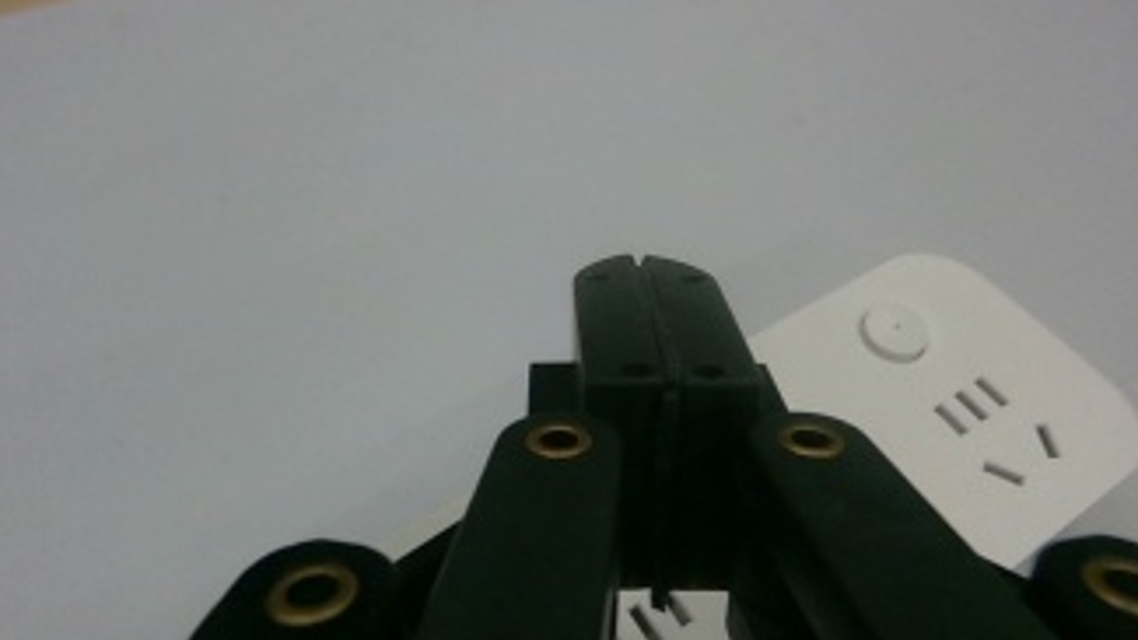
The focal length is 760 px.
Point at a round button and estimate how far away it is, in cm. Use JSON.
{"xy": [898, 337], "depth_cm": 17.0}
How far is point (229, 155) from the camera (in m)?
0.251
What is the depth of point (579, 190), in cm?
24.3
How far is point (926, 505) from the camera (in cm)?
6.8
